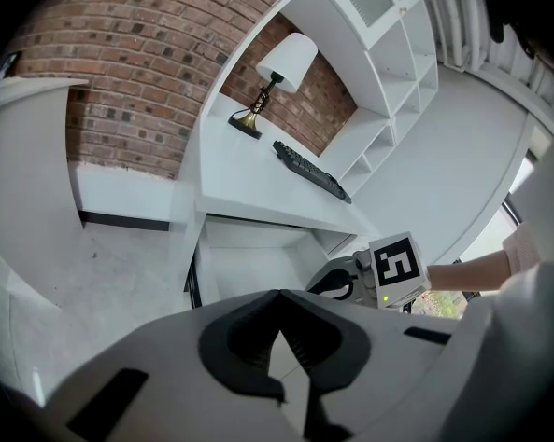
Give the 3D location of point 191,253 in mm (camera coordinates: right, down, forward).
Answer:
(-103, 39, 154)

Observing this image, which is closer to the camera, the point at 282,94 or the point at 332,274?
the point at 332,274

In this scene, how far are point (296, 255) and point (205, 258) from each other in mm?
318

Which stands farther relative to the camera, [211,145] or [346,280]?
[346,280]

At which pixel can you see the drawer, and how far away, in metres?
[250, 265], 0.318 metres

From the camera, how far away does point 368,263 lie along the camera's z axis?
0.175 m

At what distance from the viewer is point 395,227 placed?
2.928 feet

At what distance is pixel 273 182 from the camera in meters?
0.196

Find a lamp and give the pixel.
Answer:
[282,63]

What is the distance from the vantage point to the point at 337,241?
1.314ft

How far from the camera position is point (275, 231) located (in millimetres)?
349

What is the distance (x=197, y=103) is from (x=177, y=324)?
2.416ft

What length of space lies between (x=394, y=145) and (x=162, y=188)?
143.8cm

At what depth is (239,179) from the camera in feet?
0.455

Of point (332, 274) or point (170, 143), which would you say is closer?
point (332, 274)

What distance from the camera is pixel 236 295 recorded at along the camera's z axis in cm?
24.4

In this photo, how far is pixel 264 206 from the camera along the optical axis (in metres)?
0.127

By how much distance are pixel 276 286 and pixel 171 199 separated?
76.1 cm

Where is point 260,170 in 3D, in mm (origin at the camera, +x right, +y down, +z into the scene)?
(-25, -76, 203)
